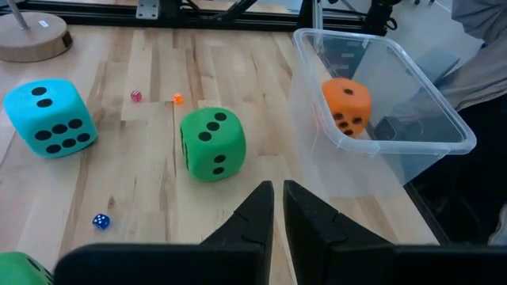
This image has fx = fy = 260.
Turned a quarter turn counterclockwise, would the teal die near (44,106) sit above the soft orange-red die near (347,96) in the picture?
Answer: No
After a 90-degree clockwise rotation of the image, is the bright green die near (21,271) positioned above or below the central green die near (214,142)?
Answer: Above
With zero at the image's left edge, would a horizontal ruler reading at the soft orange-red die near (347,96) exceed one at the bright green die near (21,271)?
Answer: Yes
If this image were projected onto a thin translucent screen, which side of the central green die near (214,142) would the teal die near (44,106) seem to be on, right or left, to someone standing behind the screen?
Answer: Right
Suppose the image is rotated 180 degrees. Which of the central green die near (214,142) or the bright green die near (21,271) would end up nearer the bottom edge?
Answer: The central green die
